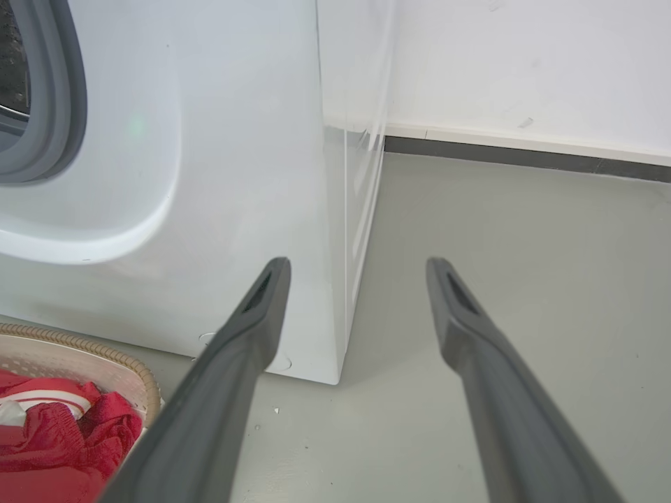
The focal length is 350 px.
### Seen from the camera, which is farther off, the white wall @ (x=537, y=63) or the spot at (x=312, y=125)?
I think the white wall @ (x=537, y=63).

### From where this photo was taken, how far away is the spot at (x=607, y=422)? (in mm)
That's 426 mm.

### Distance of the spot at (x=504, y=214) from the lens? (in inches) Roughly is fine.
Roughly 27 in.

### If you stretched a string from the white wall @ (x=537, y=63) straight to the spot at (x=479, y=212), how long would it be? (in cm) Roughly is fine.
Roughly 30 cm in a straight line.

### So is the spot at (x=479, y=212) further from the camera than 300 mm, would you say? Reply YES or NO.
YES.

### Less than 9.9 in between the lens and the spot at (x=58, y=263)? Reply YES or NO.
NO.

